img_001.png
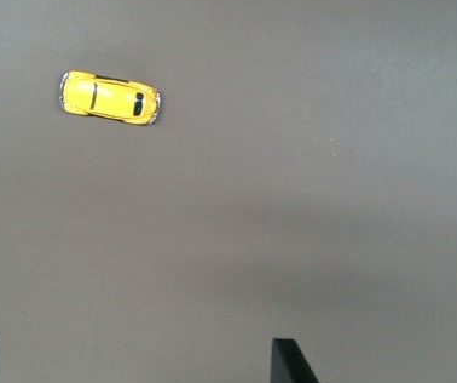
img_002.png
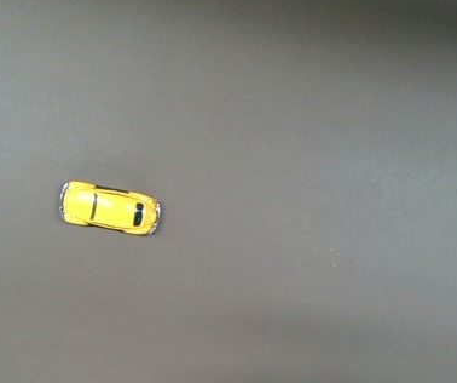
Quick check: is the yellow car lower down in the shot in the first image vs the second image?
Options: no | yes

no

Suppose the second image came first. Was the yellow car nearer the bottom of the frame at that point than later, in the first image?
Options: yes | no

yes

